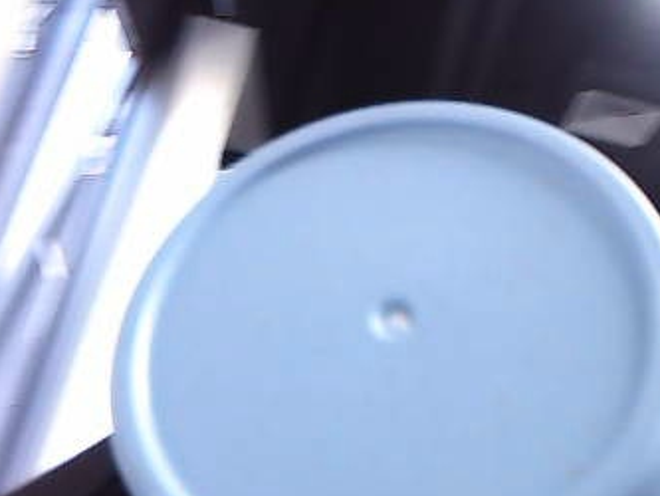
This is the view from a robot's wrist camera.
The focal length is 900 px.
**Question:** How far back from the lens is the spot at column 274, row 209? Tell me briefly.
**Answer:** 0.103 metres from the camera.

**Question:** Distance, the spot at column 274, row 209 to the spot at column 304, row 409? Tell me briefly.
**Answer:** I'd say 0.025 metres.

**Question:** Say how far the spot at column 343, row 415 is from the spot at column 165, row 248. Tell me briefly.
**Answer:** I'd say 0.030 metres.

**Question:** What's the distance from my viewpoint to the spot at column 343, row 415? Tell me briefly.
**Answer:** It's 0.087 metres away.

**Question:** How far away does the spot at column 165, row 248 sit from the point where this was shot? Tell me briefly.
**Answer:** Somewhere near 0.103 metres.

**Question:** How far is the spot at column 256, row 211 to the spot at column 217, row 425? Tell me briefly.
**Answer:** roughly 0.025 metres

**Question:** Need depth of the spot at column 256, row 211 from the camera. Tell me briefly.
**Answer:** Roughly 0.103 metres.

